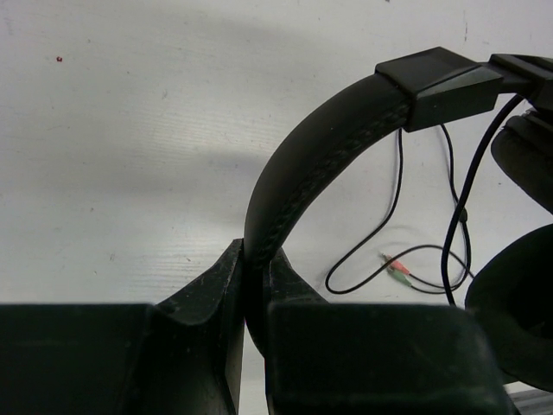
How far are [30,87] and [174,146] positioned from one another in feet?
0.386

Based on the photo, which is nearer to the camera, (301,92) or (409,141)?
(301,92)

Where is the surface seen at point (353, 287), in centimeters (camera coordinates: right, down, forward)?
(9.4, 8.6, 38.2)

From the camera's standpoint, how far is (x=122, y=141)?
0.291m

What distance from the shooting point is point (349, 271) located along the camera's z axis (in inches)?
14.89

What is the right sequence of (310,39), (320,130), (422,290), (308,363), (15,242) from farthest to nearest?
(422,290), (310,39), (15,242), (320,130), (308,363)

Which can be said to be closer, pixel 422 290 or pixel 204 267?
pixel 204 267

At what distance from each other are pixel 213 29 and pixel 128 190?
0.164 m

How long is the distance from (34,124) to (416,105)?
295 mm

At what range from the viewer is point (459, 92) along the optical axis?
85 mm

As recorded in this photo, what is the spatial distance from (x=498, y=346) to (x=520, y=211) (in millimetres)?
382

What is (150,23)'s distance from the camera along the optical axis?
0.288 m

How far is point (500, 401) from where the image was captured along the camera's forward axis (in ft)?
0.096

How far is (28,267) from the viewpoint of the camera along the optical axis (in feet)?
0.919

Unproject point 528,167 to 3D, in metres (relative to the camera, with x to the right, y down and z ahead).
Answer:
(0.084, -0.014, 0.109)

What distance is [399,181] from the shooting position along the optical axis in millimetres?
385

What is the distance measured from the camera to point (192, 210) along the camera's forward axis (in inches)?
12.47

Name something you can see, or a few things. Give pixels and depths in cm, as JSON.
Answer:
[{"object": "arched headband", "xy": [320, 143], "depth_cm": 9.3}]
